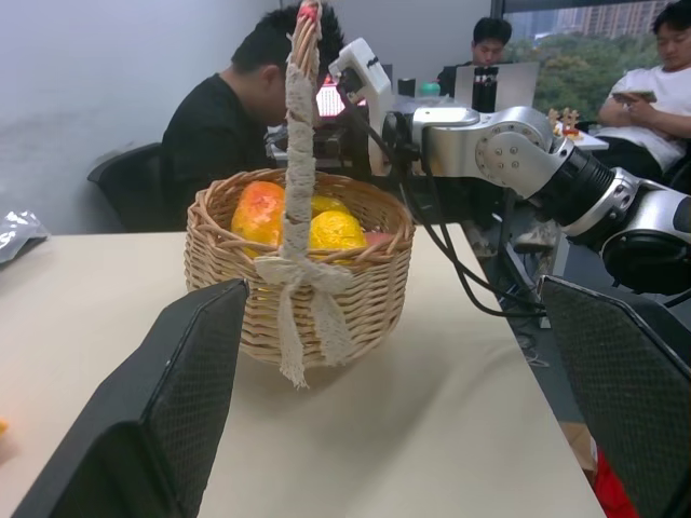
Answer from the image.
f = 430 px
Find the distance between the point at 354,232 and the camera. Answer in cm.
~35.0 centimeters
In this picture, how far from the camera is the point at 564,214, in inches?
~13.3 inches
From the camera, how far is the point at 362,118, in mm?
~317 millimeters
